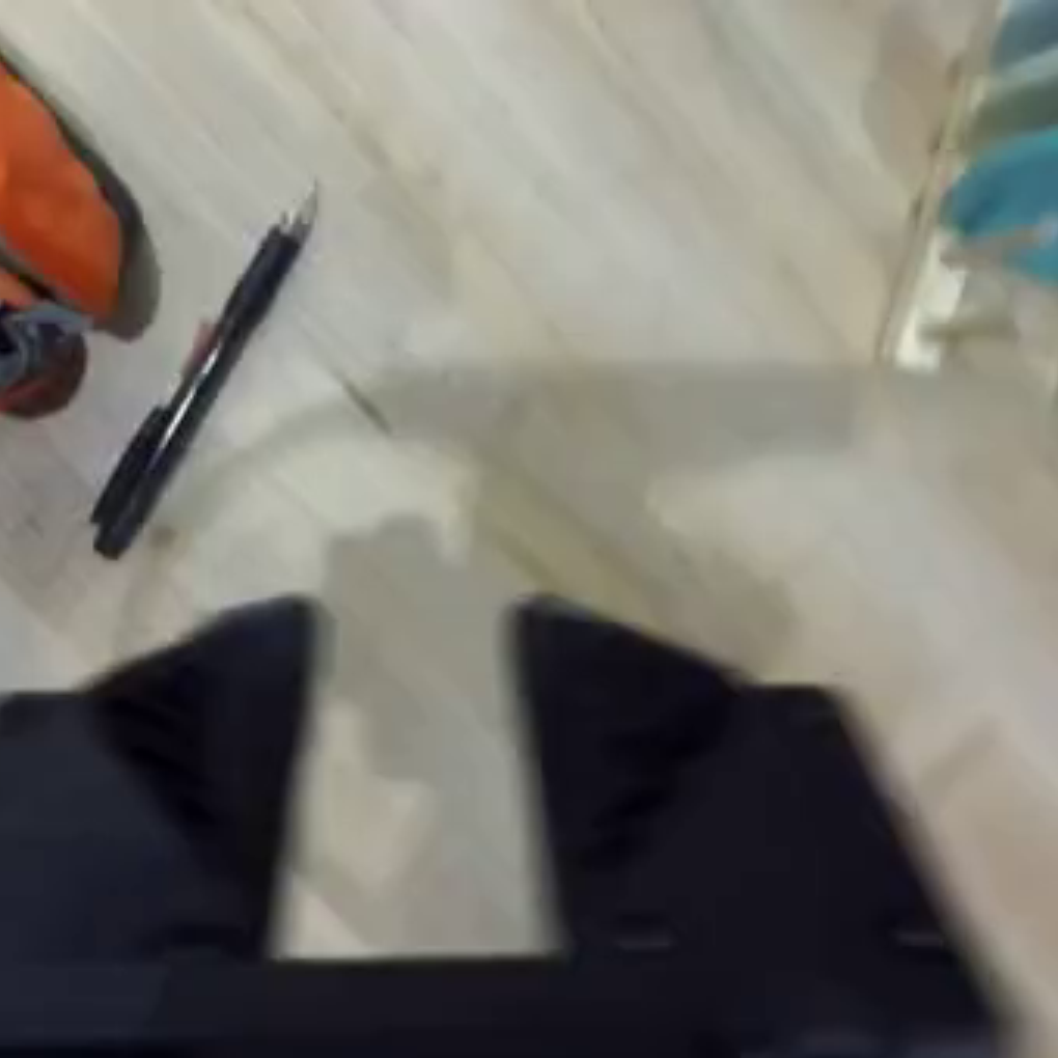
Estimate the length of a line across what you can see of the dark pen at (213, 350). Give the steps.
Physical span ~ 13.5 cm
Edges: (97, 552), (296, 207)
Apparent span = sqrt((296 - 97)**2 + (552 - 207)**2) = 398 px
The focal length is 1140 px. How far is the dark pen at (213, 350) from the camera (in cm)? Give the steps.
Distance from the camera = focal length * physical span / apparent span = 1140 * 13.5 / 398 = 38.7 cm
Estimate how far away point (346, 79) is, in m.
0.38
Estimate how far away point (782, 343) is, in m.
0.39
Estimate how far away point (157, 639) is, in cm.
40.1
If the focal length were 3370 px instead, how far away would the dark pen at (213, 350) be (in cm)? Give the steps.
Distance from the camera = focal length * physical span / apparent span = 3370 * 13.5 / 398 = 114.3 cm
